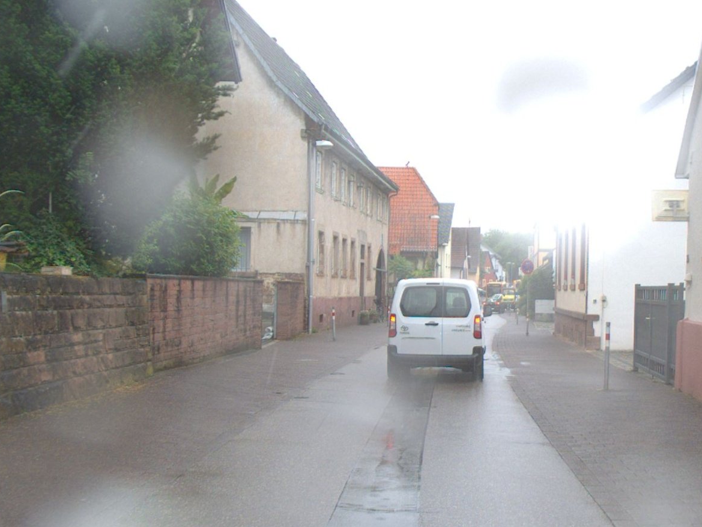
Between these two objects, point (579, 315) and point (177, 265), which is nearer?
point (177, 265)

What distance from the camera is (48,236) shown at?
13039mm

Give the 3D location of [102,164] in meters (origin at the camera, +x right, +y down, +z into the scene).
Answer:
(-3.21, -1.22, 13.02)

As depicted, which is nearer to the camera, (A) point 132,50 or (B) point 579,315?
(A) point 132,50

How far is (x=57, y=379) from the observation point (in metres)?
11.5

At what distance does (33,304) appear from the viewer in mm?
11122

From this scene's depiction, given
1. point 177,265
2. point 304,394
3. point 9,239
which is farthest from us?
point 177,265

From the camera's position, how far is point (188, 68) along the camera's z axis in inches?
545

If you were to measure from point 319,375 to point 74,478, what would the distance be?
10.3 metres

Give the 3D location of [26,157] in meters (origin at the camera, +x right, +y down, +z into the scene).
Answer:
(-4.19, -1.31, 13.12)

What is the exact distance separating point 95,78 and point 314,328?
22.0 meters

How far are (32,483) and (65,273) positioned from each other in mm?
5539

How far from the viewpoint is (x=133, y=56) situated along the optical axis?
1328 centimetres

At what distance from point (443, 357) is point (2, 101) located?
8.14m

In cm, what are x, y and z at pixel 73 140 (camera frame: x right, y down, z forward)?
(-357, -150, 1302)

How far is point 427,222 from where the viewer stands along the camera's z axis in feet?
217

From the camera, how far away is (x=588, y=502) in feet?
23.3

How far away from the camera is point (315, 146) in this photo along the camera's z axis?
3356cm

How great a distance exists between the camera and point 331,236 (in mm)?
37820

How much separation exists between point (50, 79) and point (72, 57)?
0.53 meters

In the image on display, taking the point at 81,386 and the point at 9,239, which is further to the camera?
the point at 9,239

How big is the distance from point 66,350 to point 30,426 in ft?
7.46

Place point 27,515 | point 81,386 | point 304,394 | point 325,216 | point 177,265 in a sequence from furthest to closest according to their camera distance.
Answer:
point 325,216 > point 177,265 > point 304,394 > point 81,386 > point 27,515
